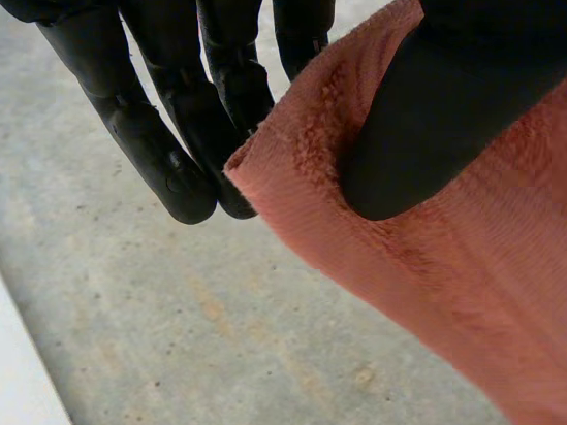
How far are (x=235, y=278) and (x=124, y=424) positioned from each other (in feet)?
0.739

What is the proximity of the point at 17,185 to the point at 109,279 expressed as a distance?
24.5 centimetres

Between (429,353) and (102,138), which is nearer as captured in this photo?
(429,353)

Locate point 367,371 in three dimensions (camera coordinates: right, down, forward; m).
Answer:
(0.099, 0.189, 0.472)

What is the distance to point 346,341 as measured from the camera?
488mm

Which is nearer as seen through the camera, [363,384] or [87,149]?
[363,384]

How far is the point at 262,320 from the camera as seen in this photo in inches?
20.24

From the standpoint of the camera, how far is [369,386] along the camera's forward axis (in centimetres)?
46.6

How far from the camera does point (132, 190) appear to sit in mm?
615

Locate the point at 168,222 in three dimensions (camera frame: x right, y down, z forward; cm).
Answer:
(-16.5, 1.4, 58.7)

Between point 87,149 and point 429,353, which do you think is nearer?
point 429,353

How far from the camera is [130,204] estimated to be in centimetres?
60.7

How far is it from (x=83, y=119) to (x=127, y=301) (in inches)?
12.97

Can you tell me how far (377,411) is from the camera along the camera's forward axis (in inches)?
17.91

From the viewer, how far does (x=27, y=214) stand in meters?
0.628

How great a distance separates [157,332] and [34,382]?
0.165m

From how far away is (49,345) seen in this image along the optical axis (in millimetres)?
543

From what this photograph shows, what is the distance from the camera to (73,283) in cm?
57.4

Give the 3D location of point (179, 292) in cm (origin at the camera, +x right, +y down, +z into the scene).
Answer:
(-14.1, 10.8, 54.5)

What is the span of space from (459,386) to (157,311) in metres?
0.385

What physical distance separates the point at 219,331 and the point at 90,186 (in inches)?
12.28
